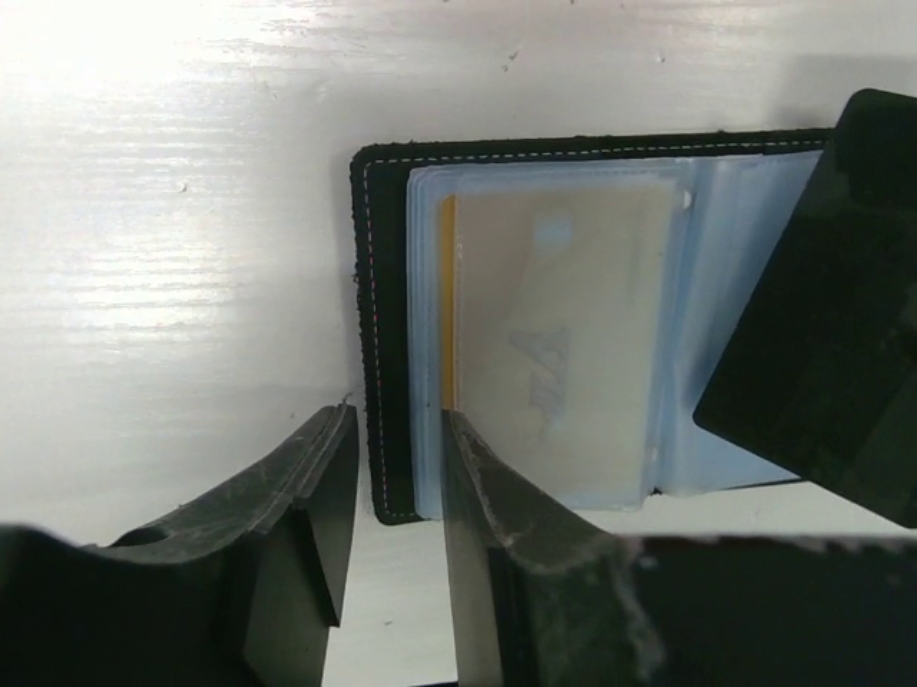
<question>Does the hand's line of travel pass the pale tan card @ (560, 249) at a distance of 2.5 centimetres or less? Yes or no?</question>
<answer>No</answer>
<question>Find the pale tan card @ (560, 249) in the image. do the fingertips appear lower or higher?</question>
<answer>Lower.</answer>
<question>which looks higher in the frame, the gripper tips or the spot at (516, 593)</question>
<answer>The gripper tips.</answer>
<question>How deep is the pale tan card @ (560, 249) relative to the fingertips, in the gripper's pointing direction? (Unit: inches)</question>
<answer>Approximately 1.2 inches.</answer>
